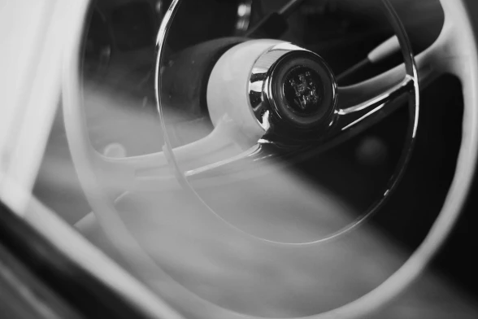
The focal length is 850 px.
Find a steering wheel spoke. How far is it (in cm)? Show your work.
Location: (163, 169)
Edges: (108, 181), (238, 143)
Size in the image = √((238 − 108)² + (181 − 143)²) = 135 px
True size ≈ 11.8 cm
Distance from the camera = focal length × true size ÷ size in the image = 850 × 11.8 ÷ 135 = 74.3 cm
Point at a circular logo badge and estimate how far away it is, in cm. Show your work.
Location: (303, 90)
Edges: (297, 66), (309, 114)
Size in the image = √((309 − 297)² + (114 − 66)²) = 49 px
True size ≈ 4.4 cm
Distance from the camera = focal length × true size ÷ size in the image = 850 × 4.4 ÷ 49 = 76.3 cm
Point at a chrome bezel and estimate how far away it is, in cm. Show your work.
Location: (268, 96)
Edges: (263, 53), (311, 133)
Size in the image = √((311 − 263)² + (133 − 53)²) = 93 px
True size ≈ 8.2 cm
Distance from the camera = focal length × true size ÷ size in the image = 850 × 8.2 ÷ 93 = 74.9 cm
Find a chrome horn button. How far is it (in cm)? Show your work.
Location: (292, 91)
Edges: (265, 51), (319, 131)
Size in the image = √((319 − 265)² + (131 − 51)²) = 97 px
True size ≈ 8.5 cm
Distance from the camera = focal length × true size ÷ size in the image = 850 × 8.5 ÷ 97 = 74.5 cm
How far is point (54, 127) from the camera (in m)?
0.799
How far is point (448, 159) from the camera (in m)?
1.210
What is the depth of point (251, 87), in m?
0.749
